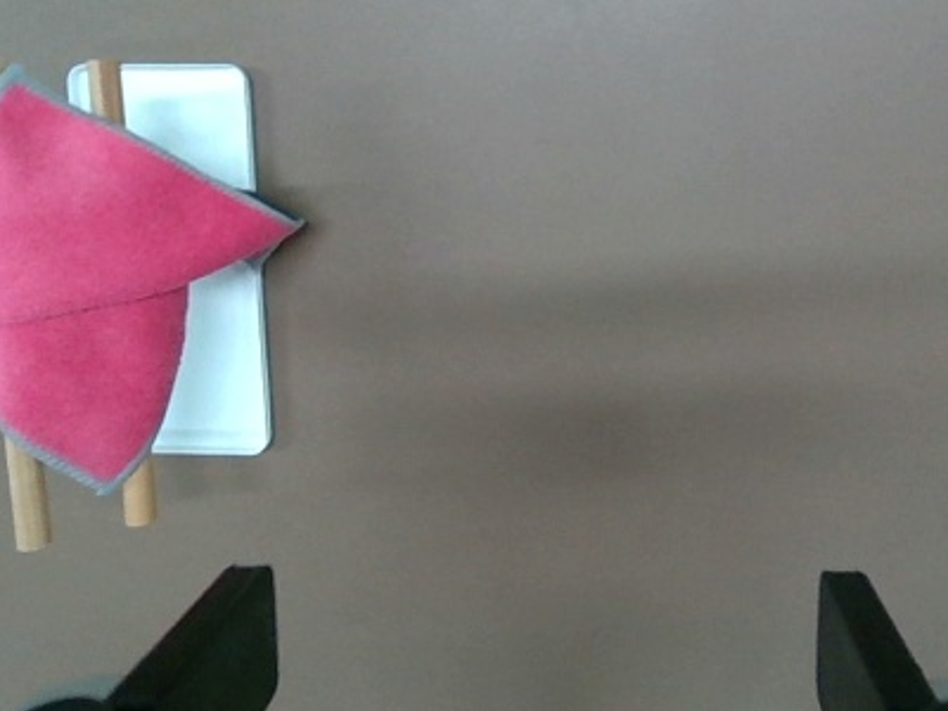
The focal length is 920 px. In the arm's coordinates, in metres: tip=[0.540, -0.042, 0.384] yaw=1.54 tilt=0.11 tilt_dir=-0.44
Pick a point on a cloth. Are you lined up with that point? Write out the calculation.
Cloth: at (77, 231)
Going straight down, the gripper lands at: (621, 219)
Offset right in the image ≈ -0.252 m
Offset up in the image ≈ 0.020 m
Image right, in the arm's axes = (cos(yaw), sin(yaw)) = (cos(1.54), sin(1.54)) = (0.031, 1.000)
Image up, in the arm's axes = (-sin(yaw), cos(yaw)) = (-1.000, 0.031)
Move = offset right × image right + offset up × image up = -0.252 × (0.031, 1.000) + 0.020 × (-1.000, 0.031) = (-0.028, -0.251) m
Goal = tip + move = (0.540, -0.042) + (-0.028, -0.251) = (0.512, -0.293) m
Distance to move = √((-0.028)² + (-0.251)²) = 0.253 m
Lined up (within 0.02 m)? 0.253 ≥ 0.02, so no
